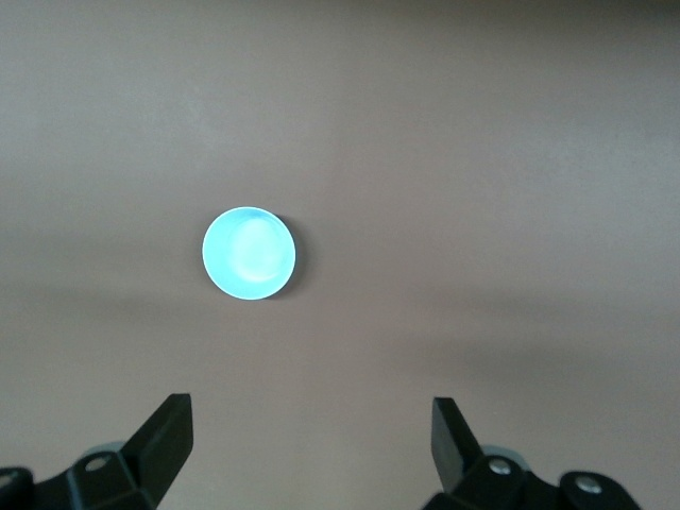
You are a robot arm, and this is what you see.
[INFO] the blue bowl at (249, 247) distance along gripper axis: 40.1 cm
[INFO] the blue bowl lateral side relative to the gripper: Left
[INFO] the blue bowl height off gripper centerline, wrist view: 2.7 cm up
